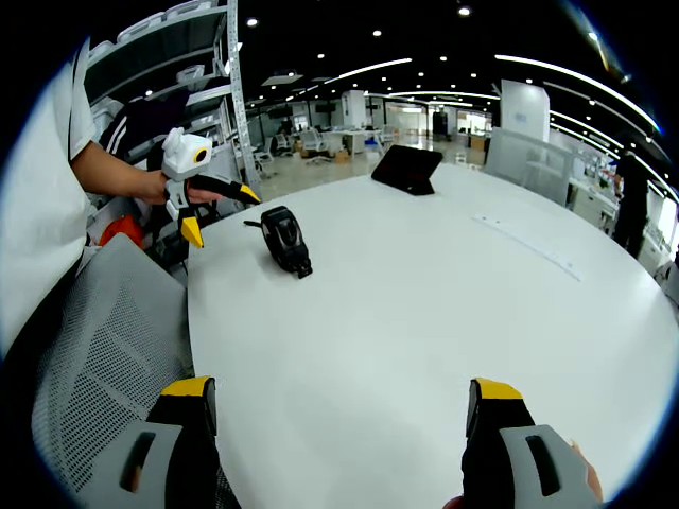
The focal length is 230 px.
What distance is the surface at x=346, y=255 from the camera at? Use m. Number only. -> 0.351
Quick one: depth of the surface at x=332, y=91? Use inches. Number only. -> 177.4
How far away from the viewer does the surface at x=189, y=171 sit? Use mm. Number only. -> 267
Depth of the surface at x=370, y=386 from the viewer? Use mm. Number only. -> 184
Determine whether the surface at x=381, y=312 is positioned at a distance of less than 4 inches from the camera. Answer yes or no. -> no
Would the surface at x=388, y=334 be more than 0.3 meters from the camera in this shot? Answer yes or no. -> no
